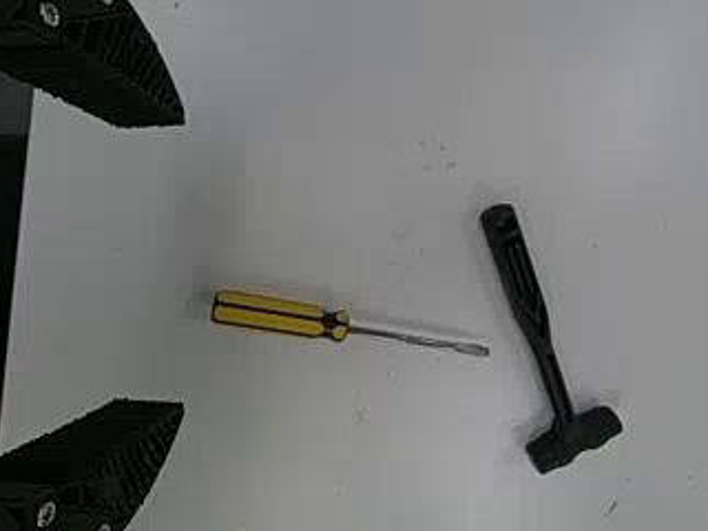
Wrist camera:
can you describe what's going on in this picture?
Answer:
a screwdriver with a yellow and black handle and a black hammer are lying on a plain pale surface. two dark ridged gripper fingers poke in from the left side, and they aren't holding anything.
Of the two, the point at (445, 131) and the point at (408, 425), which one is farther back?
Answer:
the point at (408, 425)
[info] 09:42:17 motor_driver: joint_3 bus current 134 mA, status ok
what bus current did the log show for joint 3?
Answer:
it showed 134 mA for joint 3.
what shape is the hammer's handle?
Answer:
it's a long, slim, mostly straight bar that narrows toward the head.
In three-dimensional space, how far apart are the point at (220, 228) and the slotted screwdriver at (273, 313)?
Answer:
2.2 in
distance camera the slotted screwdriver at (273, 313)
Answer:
10.8 in
